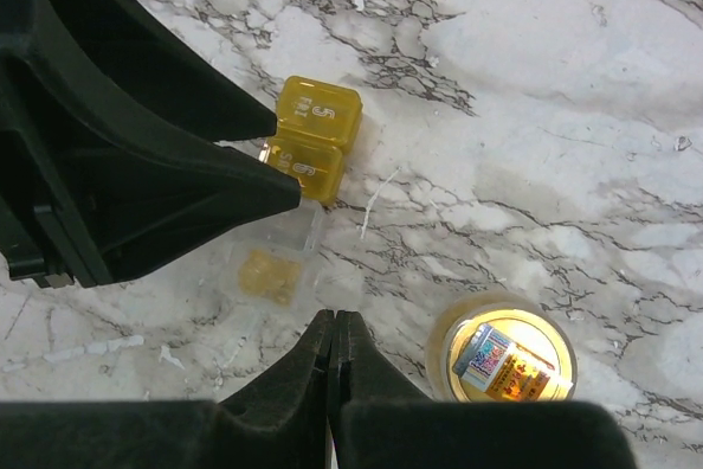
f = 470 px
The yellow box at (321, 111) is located 4.8 in from the end effector's fingertips.
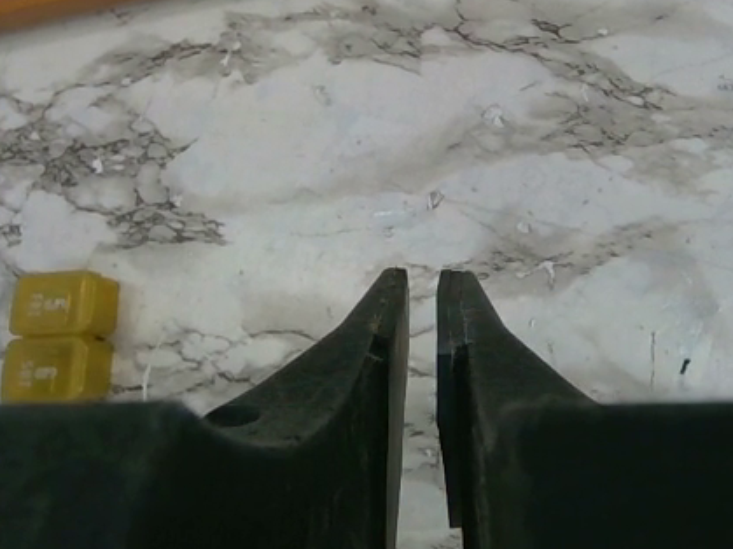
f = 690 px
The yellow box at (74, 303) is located 9.0 in from the end effector's fingertips.
